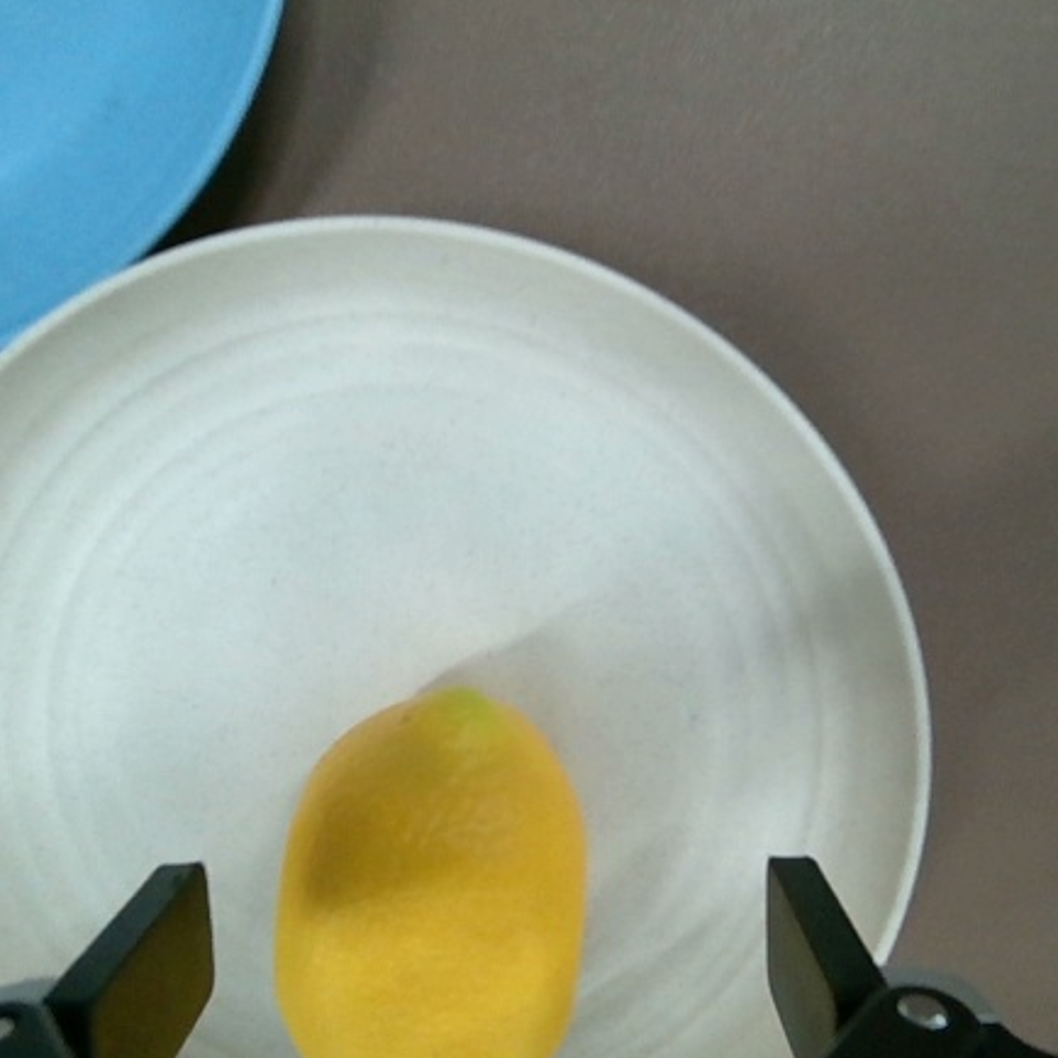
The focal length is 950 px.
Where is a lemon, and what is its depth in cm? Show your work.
Pixel: (432, 908)
Edge pixels: (279, 900), (586, 900)
Size in the image = 586 - 279 = 307 px
Actual size ~ 5.6 cm
Depth = focal length * actual size / size in the image = 950 * 5.6 / 307 = 17.3 cm
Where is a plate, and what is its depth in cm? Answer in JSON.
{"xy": [254, 554], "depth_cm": 19.7}
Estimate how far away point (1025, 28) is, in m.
0.194
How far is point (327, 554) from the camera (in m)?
0.197
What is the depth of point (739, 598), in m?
0.192
